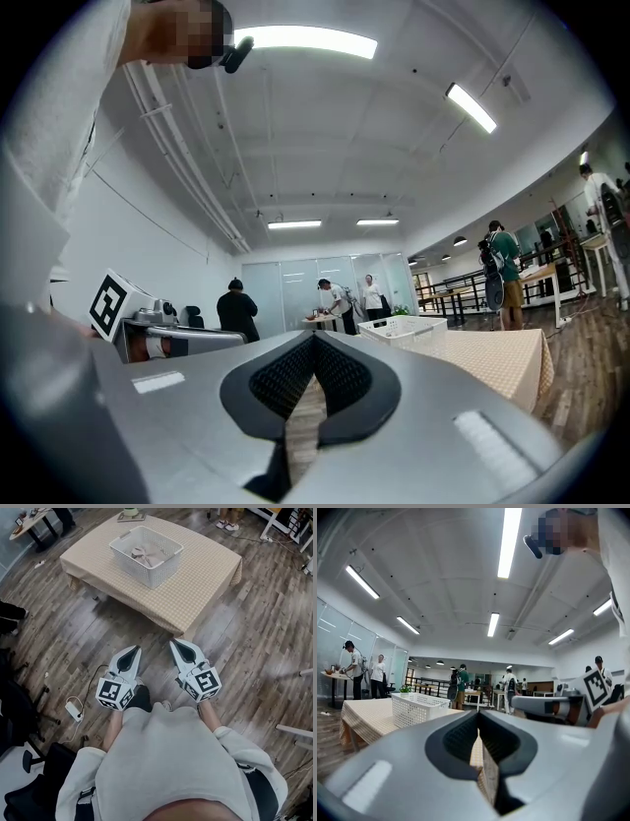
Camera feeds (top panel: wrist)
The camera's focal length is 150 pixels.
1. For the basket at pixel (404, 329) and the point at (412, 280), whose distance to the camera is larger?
The point at (412, 280).
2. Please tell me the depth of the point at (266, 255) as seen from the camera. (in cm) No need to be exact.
416 centimeters.
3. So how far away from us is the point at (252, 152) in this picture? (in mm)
2264 millimeters.
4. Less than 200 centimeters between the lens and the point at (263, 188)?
No.
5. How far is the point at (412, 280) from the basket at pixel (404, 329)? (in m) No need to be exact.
4.58 meters.
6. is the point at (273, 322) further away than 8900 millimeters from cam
No.
